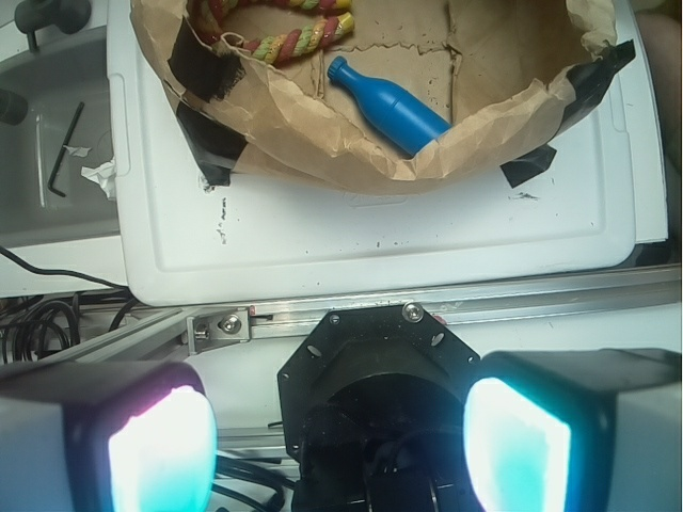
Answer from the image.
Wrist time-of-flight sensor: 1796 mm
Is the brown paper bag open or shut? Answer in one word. Open
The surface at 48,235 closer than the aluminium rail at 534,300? No
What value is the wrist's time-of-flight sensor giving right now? The wrist time-of-flight sensor reads 1796 mm.
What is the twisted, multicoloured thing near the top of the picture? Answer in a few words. A piece of thick rope
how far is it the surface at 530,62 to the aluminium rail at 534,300 186 mm
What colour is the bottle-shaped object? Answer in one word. Blue
